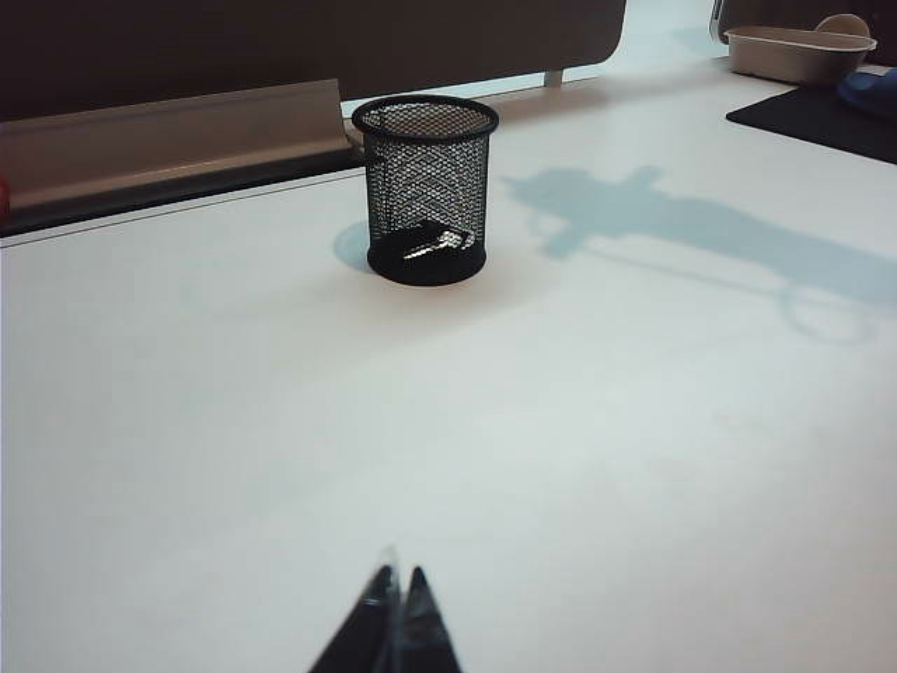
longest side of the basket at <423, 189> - 125 millimetres
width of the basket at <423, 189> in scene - 78 millimetres
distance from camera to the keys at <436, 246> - 408 millimetres
